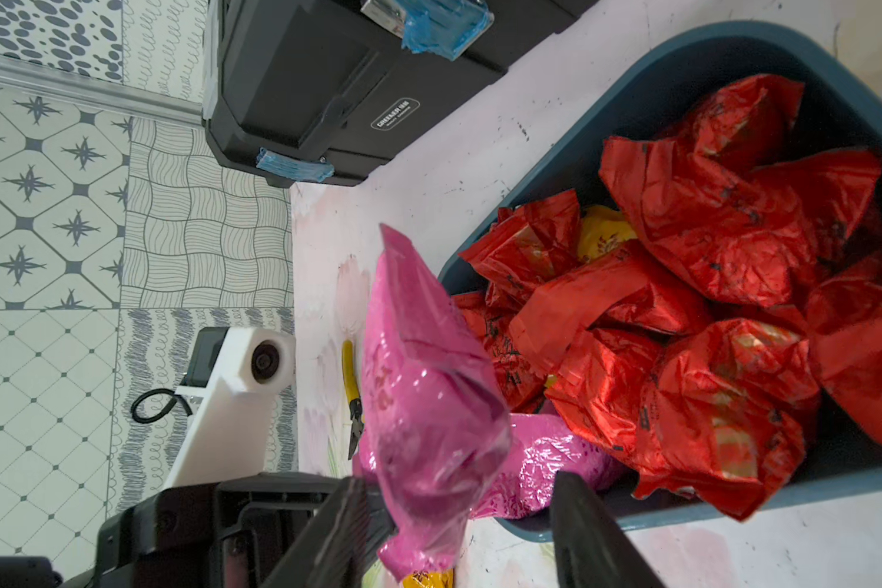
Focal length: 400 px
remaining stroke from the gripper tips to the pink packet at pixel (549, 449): 0.09 m
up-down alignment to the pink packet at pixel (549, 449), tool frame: down by 0.09 m
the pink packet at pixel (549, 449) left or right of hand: right
